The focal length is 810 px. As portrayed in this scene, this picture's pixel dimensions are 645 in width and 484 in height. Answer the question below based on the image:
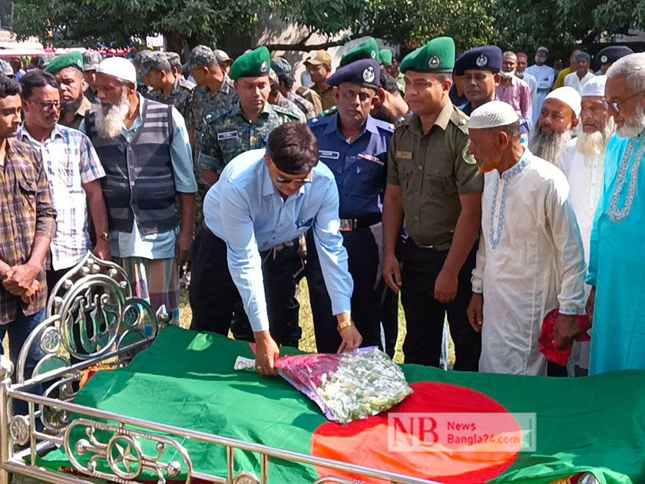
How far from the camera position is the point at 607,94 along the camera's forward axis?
3.28 metres

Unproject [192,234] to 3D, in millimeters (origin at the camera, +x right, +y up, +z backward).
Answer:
(-800, 45, -5040)

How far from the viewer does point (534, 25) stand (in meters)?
15.8

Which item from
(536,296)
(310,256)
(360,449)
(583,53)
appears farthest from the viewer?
(583,53)

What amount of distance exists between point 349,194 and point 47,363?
1807 millimetres

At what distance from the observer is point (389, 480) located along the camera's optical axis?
7.79ft

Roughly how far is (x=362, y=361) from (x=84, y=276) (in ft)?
5.01

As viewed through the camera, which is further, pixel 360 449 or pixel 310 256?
pixel 310 256

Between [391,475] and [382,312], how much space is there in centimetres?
246

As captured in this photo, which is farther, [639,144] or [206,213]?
[206,213]

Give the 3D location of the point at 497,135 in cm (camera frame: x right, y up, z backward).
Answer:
(79, 48, -360)

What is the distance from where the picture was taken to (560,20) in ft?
51.6

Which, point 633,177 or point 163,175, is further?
point 163,175

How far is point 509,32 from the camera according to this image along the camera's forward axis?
1633 cm

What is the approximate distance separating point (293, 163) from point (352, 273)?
120 centimetres

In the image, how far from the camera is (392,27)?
644 inches

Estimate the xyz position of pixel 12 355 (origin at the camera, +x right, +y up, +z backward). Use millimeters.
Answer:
(-1607, -589, -4307)

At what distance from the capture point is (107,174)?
481cm

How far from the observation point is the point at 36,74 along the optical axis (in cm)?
443

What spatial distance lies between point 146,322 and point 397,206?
1474mm

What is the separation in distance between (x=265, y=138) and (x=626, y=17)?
38.2 feet

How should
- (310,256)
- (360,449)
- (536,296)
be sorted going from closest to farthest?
(360,449)
(536,296)
(310,256)

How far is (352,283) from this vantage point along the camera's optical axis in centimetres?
409
